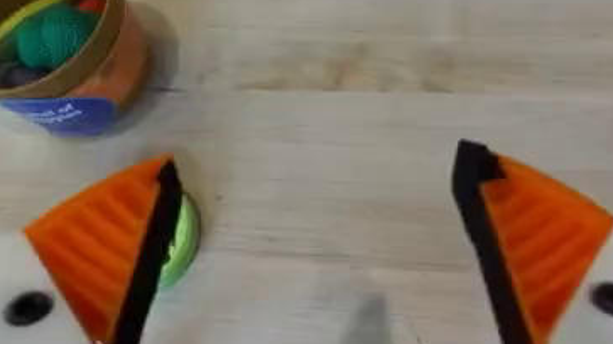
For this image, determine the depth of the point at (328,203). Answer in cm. Approx. 46.5 centimetres.
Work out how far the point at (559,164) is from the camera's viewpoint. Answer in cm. Approx. 44.3 centimetres.
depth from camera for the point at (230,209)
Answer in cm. Approx. 47.8 centimetres.
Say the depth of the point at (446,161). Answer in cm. Approx. 45.9 centimetres.
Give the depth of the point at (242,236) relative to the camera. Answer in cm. Approx. 46.8 centimetres.
